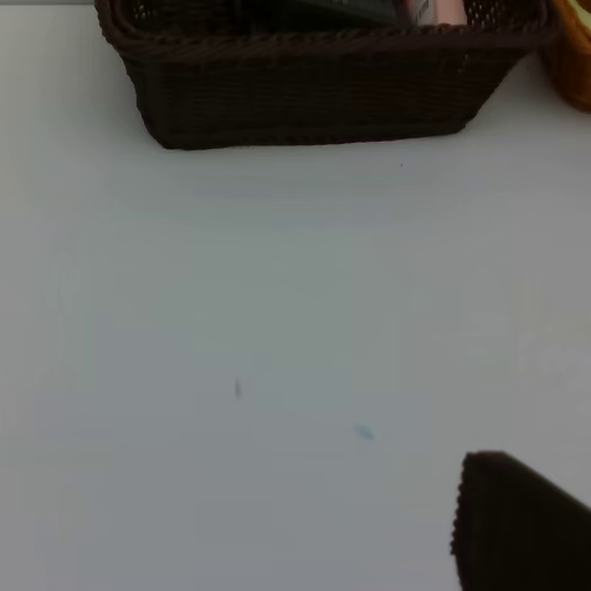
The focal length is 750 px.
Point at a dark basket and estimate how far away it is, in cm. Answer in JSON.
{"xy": [318, 94], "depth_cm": 50.1}
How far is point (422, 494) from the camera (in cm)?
39.8
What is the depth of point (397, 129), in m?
0.544
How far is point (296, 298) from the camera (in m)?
0.467
